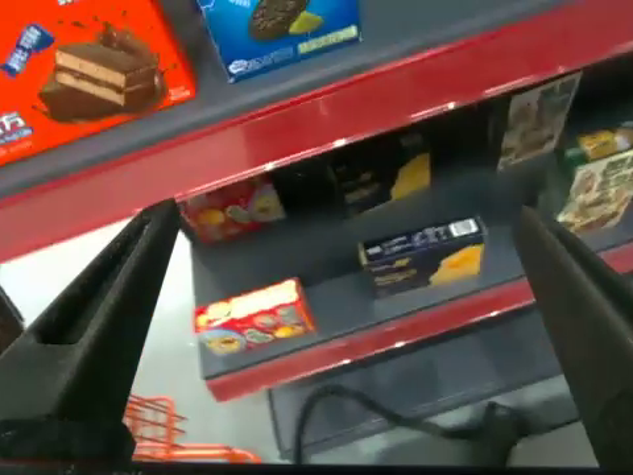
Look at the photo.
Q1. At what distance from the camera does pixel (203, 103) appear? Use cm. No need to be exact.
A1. It's 28 cm away.

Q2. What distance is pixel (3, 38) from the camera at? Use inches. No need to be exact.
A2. Depth: 9 in.

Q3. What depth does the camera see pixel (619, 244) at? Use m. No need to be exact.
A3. It's 0.63 m away.

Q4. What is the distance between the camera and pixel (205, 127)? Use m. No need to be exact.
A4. Around 0.27 m.

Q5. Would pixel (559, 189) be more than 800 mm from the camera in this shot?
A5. No

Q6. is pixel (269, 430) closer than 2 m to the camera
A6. Yes

